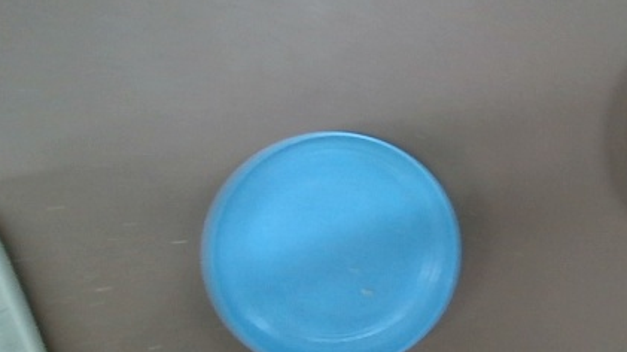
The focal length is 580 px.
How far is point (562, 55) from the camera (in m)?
0.478
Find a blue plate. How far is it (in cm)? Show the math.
Location: (331, 242)
Edges: (203, 252), (459, 252)
Apparent size = 459 - 203 = 256 px
True size ~ 20.3 cm
Distance from the camera = focal length * true size / apparent size = 580 * 20.3 / 256 = 46.0 cm
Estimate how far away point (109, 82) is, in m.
0.441
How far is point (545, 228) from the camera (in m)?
0.501
